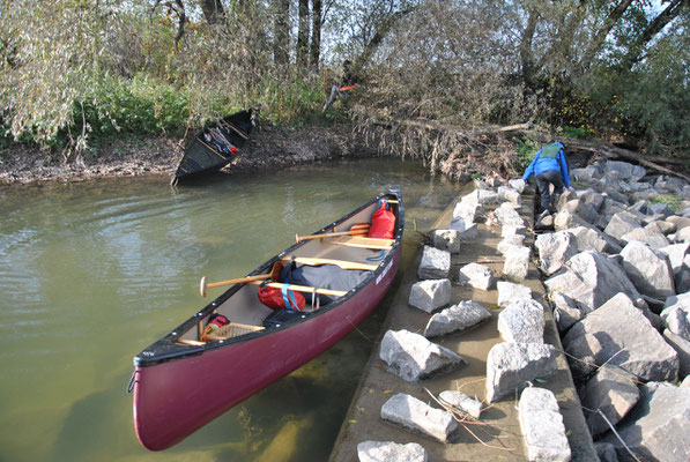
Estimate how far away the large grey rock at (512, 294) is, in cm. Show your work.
Endpoints: (497, 295), (532, 295)
Physical size ≈ 38.6 cm
Apparent size = 532 - 497 = 35 px
Focal length ≈ 450 px
Distance from the camera = focal length * physical size / apparent size = 450 * 38.6 / 35 = 496.3 cm
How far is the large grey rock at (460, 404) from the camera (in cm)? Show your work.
Endpoints: (440, 392), (481, 411)
Physical size ≈ 35.6 cm
Apparent size = sqrt((481 - 440)^2 + (411 - 392)^2) = 45 px
Distance from the camera = focal length * physical size / apparent size = 450 * 35.6 / 45 = 356.0 cm
